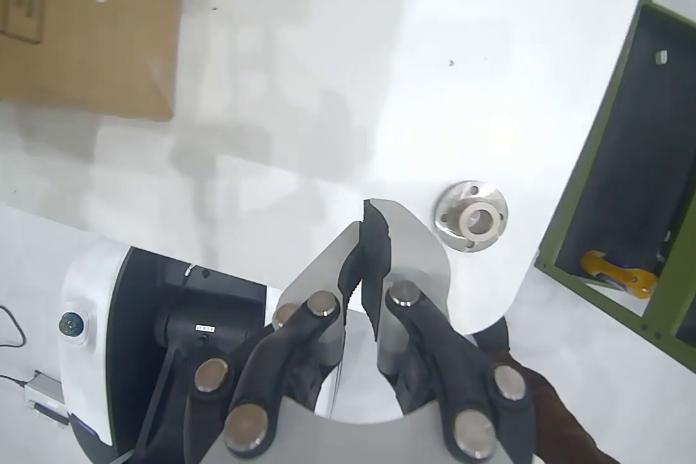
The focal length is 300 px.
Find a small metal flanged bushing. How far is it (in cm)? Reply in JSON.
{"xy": [471, 210], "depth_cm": 23.0}
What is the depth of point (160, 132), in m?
0.228
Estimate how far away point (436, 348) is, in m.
0.074
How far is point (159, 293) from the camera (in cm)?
65.4
